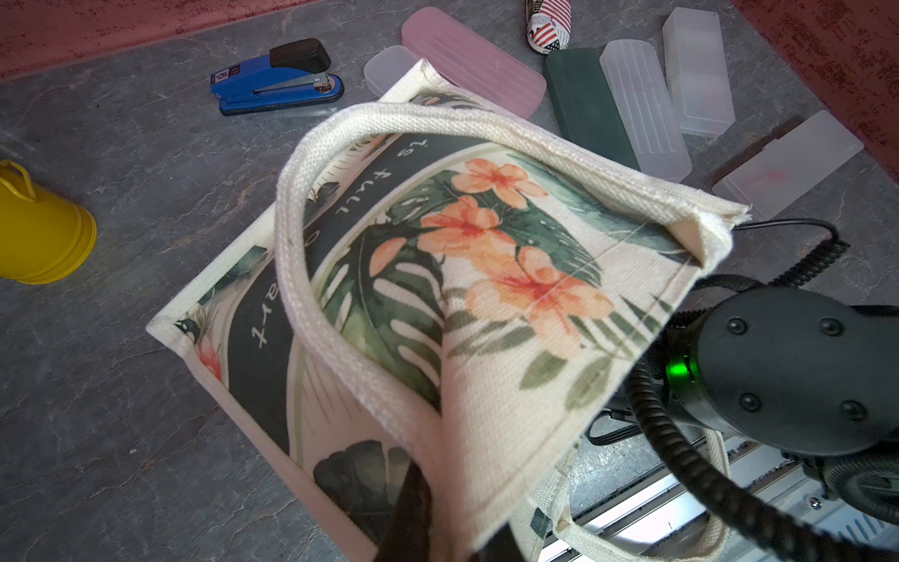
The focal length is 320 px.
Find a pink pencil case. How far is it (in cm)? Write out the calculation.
Position in the image: (472, 63)
Endpoints: (406, 20), (538, 105)
Size in the image = √((538 − 406)² + (105 − 20)²) = 157 px
Actual size ≈ 22.2 cm
Distance = focal length × actual size ÷ size in the image = 320 × 22.2 ÷ 157 = 45.2 cm
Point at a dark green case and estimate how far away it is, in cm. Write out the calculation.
Position in the image: (588, 118)
Endpoints: (558, 124), (615, 103)
Size in the image = √((615 − 558)² + (124 − 103)²) = 61 px
Actual size ≈ 8.0 cm
Distance = focal length × actual size ÷ size in the image = 320 × 8.0 ÷ 61 = 42.0 cm
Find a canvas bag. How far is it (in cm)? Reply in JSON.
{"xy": [544, 297], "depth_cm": 9.6}
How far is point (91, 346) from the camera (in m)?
0.321
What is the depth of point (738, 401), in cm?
12.1
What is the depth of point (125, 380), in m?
0.313
